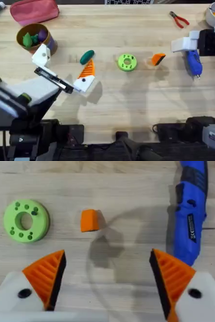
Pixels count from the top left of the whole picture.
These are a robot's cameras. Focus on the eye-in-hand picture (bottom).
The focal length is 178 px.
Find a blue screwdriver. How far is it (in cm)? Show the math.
Location: (192, 209)
Edges: (175, 210), (206, 214)
Span in the image = sqrt((206 - 175)^2 + (214 - 210)^2) = 31 px
Real span ≈ 5.3 cm
Depth = focal length * real span / span in the image = 178 * 5.3 / 31 = 30.4 cm
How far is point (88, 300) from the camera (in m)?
0.384
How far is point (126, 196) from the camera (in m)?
0.356
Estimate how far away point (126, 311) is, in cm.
38.0
